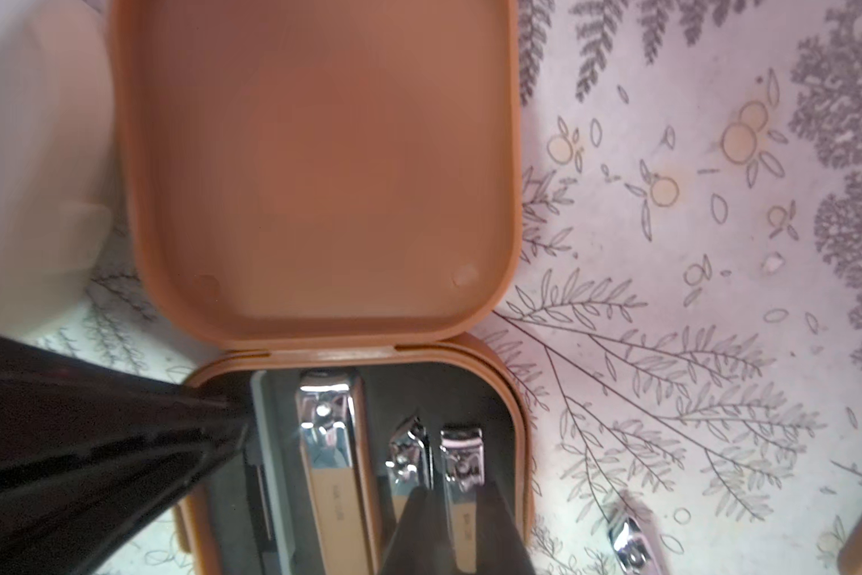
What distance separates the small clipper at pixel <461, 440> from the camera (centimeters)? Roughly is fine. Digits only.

12

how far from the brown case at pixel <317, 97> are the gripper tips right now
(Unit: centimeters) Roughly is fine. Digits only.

11

